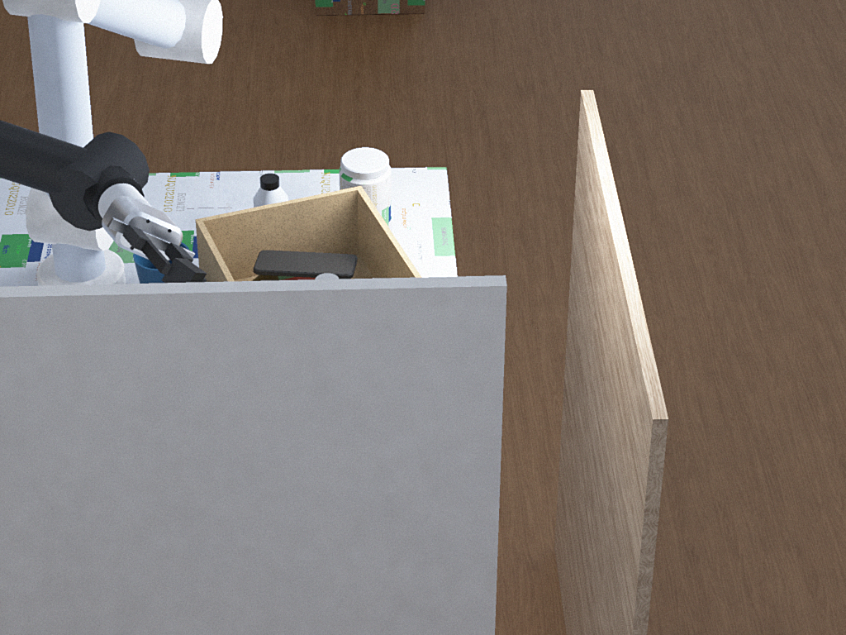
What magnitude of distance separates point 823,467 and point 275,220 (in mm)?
1533

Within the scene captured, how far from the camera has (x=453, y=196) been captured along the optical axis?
15.599 ft

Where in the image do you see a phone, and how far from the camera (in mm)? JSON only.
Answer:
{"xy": [305, 264], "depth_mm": 2849}

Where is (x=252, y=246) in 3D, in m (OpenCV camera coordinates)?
(-0.257, -0.106, 2.908)

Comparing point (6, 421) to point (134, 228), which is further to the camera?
point (134, 228)

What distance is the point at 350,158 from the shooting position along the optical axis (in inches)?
116.35

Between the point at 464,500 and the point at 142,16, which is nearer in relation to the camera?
the point at 464,500

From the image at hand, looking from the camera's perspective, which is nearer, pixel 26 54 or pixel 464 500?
pixel 464 500

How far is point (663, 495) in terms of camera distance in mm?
3862

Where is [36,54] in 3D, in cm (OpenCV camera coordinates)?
(-53.5, -36.3, 267.3)

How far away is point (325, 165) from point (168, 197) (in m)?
1.761

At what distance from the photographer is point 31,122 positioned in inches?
198.28

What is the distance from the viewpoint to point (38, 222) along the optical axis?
2.806m

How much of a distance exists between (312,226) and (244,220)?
0.365 ft

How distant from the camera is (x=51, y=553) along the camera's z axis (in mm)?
2329

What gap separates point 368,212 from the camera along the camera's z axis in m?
2.889

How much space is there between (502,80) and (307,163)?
663mm

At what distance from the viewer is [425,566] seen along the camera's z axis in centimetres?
236.8
